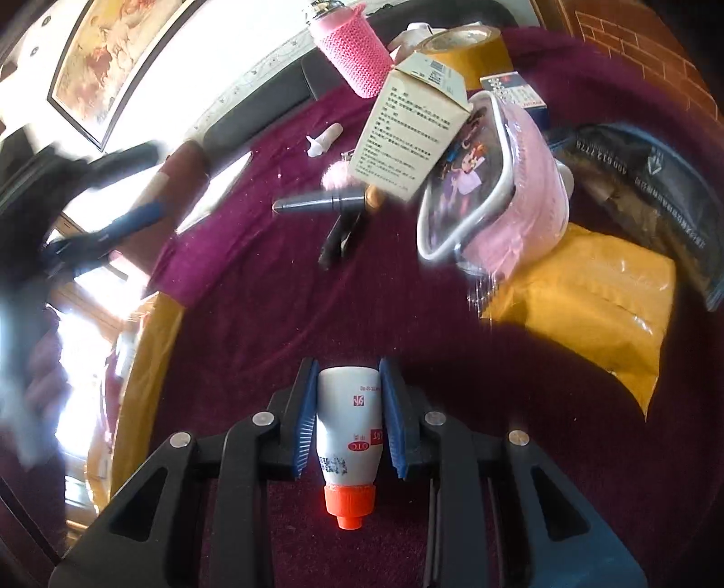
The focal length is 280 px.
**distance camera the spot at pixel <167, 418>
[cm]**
approx. 21 centimeters

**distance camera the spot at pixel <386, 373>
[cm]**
approx. 10 centimeters

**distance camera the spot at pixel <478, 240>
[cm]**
approx. 8 centimeters

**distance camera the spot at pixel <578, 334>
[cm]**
approx. 7 centimeters

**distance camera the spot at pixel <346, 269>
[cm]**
approx. 17 centimeters

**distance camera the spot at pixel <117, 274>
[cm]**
approx. 238 centimeters

